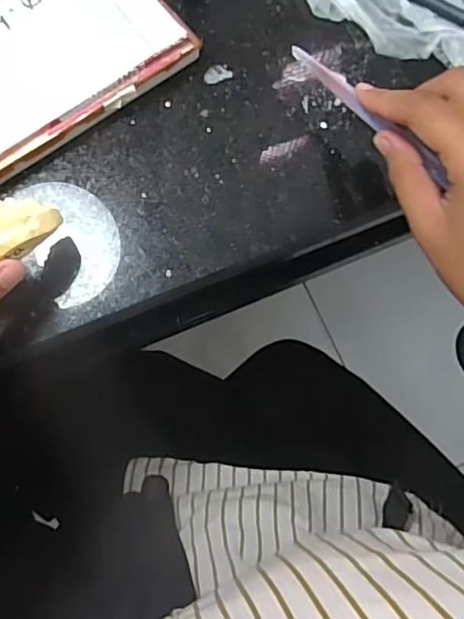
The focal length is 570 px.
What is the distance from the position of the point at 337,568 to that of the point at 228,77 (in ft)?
0.829

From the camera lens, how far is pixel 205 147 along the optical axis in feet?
1.008

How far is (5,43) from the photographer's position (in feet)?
0.950

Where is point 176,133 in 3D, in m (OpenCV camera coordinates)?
(-0.031, -0.100, 0.307)

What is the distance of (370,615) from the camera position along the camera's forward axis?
0.741 feet

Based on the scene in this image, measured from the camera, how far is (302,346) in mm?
664

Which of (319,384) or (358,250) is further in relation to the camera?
(319,384)

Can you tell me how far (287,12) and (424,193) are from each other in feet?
0.489

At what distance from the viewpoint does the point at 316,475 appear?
457 millimetres

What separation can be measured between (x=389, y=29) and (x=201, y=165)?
0.469 ft

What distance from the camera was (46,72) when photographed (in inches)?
11.31

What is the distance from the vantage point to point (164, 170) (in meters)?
0.302

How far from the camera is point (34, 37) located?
292 millimetres

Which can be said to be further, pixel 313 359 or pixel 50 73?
pixel 313 359

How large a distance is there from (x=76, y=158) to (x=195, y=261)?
0.088m

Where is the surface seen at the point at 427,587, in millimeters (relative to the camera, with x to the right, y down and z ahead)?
(70, 99, 230)

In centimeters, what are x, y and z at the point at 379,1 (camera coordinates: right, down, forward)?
(8.8, -18.6, 33.2)

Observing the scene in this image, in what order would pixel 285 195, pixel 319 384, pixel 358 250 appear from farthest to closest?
pixel 319 384, pixel 358 250, pixel 285 195

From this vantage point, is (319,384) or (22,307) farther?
(319,384)

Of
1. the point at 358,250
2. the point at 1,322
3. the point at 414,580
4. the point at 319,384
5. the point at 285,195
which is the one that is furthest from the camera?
the point at 319,384

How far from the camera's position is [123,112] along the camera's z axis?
1.005 ft

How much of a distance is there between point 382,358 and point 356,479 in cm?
61.3

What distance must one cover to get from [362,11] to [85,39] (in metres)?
0.166
